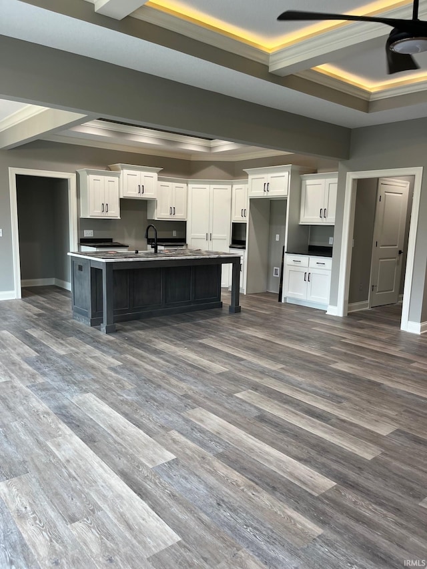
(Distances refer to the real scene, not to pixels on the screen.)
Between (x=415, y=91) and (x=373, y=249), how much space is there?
2.74 m

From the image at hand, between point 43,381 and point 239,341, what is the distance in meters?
2.23

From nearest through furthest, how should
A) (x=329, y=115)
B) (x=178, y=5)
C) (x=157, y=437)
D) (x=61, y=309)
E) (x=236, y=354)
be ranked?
(x=157, y=437), (x=178, y=5), (x=236, y=354), (x=329, y=115), (x=61, y=309)

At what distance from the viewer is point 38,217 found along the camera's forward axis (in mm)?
8219

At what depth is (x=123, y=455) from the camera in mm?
2488

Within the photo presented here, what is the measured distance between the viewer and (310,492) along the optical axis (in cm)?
220

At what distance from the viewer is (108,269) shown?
4.96 metres

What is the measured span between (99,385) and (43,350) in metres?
1.19

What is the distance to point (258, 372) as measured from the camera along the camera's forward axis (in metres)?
3.90

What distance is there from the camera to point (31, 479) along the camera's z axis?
2.24m

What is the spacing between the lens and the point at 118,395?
3312 millimetres

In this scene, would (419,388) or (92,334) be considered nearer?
(419,388)

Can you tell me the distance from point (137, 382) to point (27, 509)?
161cm

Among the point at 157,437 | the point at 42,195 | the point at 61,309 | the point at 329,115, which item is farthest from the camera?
the point at 42,195

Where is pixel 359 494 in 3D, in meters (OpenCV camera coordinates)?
(0.78, 1.12, 2.21)

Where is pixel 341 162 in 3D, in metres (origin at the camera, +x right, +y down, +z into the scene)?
(1.90, -1.81, 6.17)

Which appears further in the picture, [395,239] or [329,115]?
[395,239]

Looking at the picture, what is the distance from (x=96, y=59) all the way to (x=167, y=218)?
4789mm

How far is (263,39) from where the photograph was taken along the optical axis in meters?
3.73

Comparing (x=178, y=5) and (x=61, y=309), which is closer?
(x=178, y=5)

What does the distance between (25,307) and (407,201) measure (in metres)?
6.64

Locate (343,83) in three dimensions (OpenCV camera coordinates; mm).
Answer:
(1425, -2213, 4562)

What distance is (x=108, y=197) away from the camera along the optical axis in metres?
7.48
